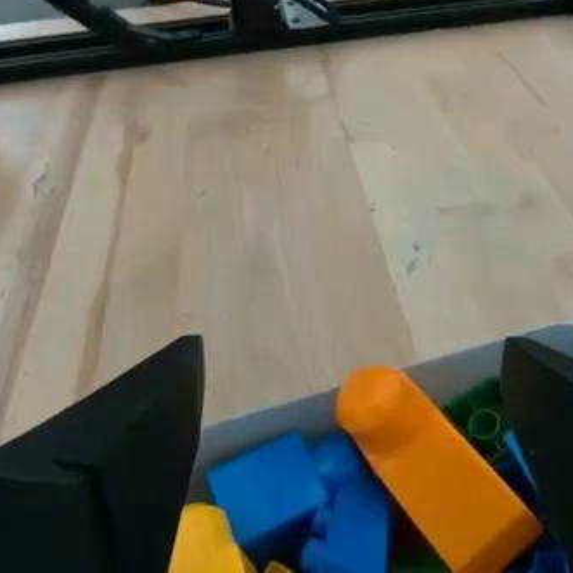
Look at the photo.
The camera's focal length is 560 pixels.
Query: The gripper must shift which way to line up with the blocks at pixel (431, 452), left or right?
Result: Right
